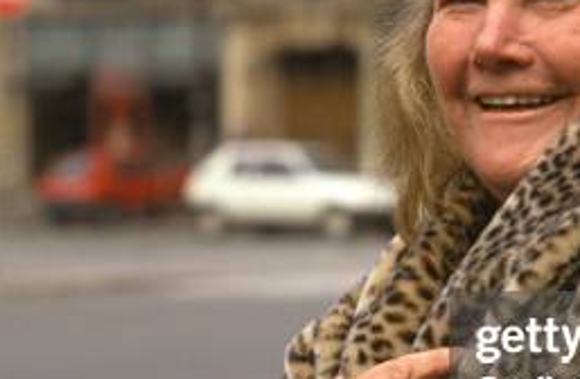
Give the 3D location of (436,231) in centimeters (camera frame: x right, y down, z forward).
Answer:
(16, 4, 243)

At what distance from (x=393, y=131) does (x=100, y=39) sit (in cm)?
4169

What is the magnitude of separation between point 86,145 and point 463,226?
42364 mm

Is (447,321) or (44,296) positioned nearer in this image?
(447,321)

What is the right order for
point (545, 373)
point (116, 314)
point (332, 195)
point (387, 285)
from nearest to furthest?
1. point (545, 373)
2. point (387, 285)
3. point (116, 314)
4. point (332, 195)

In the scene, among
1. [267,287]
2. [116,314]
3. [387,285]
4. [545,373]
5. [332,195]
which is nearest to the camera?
[545,373]

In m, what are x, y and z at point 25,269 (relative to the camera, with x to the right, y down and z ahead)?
(-2.69, 0.82, 23.19)

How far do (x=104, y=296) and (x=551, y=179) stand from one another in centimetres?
1870

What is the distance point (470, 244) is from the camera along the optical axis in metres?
2.42

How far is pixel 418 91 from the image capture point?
2607mm

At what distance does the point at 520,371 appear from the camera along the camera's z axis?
79.5 inches

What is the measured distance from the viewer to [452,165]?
249 cm

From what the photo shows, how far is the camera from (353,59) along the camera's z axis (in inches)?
1685

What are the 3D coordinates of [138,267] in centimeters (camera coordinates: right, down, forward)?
(-160, 82, 2401)

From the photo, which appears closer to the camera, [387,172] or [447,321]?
[447,321]

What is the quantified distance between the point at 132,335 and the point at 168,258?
1030 cm

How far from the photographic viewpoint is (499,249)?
2151 millimetres

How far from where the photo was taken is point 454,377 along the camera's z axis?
2.14m

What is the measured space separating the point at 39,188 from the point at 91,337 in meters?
25.2

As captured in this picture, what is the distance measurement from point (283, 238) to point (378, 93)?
31.4 metres

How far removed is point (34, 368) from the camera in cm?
1383

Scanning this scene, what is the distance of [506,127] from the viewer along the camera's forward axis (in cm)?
228
